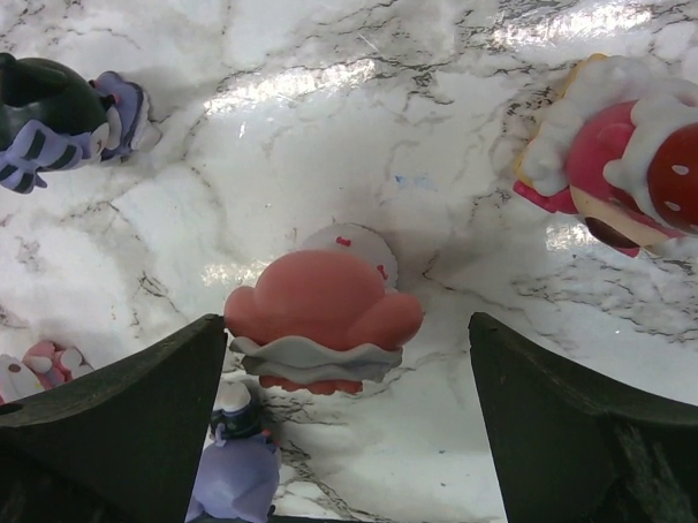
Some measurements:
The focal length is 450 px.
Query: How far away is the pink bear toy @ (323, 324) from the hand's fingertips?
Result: 2.7cm.
